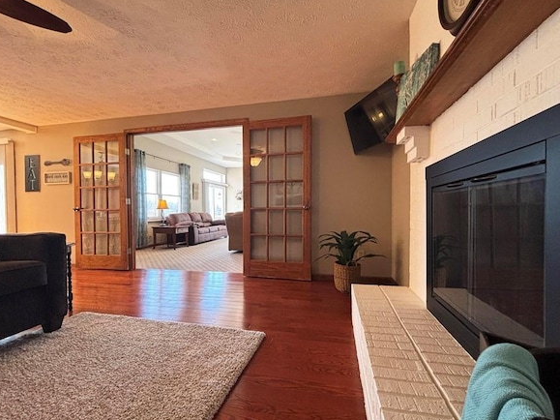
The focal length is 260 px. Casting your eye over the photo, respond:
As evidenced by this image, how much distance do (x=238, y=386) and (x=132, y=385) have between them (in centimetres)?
49

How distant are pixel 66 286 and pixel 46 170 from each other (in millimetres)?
3406

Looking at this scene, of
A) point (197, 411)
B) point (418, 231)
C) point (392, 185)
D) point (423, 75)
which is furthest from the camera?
point (392, 185)

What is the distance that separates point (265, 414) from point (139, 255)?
499cm

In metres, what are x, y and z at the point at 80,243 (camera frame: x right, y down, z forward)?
(-3.03, 0.51, 4.04)

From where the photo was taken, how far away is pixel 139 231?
5962mm

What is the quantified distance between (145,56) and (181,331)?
7.67 feet

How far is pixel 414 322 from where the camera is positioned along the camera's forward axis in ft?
4.33

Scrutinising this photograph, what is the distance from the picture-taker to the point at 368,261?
3.17 m

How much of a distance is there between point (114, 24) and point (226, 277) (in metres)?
2.65

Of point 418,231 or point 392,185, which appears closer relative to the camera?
point 418,231

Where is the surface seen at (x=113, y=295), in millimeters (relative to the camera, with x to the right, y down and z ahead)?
(-1668, 862, 2647)

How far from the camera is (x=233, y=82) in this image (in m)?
2.90

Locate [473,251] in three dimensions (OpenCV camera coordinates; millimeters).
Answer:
(813, 174, 1104)

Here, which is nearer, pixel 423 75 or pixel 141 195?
pixel 423 75

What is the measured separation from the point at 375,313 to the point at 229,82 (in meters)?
2.65

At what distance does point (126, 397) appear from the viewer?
1.14 m

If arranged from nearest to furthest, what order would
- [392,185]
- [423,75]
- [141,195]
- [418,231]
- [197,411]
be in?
[197,411], [423,75], [418,231], [392,185], [141,195]

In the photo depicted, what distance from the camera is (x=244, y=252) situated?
349cm

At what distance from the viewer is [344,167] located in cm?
322

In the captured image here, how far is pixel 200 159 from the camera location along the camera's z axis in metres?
8.67

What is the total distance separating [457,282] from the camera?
1.23 metres
